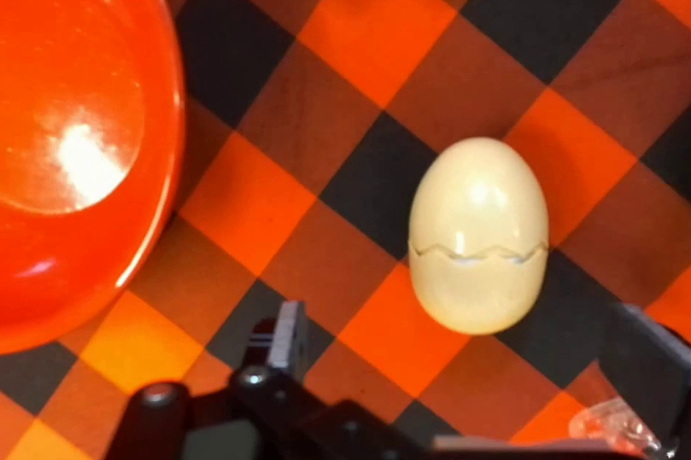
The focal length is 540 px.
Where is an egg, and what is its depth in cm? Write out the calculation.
Location: (477, 240)
Endpoints: (478, 138), (478, 334)
Size in pixels = 334 − 138 = 196 px
Real size ≈ 6.3 cm
Depth = focal length × real size / size in pixels = 540 × 6.3 / 196 = 17.4 cm
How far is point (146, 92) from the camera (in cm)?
19.8
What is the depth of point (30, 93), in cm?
20.6
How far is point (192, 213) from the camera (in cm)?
21.3
